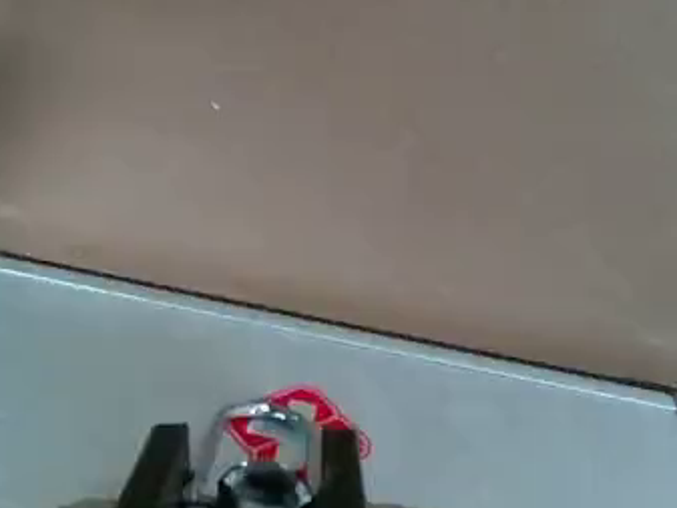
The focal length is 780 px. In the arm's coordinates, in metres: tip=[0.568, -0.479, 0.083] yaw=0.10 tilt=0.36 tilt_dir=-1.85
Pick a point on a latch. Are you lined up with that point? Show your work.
Latch: at (258, 500)
Where the gripper would land: (257, 468)
Error right in the image ≈ 0.004 m
Error up in the image ≈ 0.012 m (measured in the arm's xy plane; from this camera angle, the point appears below the landing spot)
Image right, in the arm's axes = (cos(yaw), sin(yaw)) = (cos(0.10), sin(0.10)) = (0.995, 0.100)
Image up, in the arm's axes = (-sin(yaw), cos(yaw)) = (-0.100, 0.995)
Move = error right · image right + error up · image up = 0.004 · (0.995, 0.100) + 0.012 · (-0.100, 0.995) = (0.003, 0.012) m
New position = tip + move = (0.568, -0.479) + (0.003, 0.012) = (0.571, -0.467) m
Distance to move = √(0.003² + 0.012²) = 0.012 m
Lined up (within 0.02 m)? 0.012 < 0.02, so yes
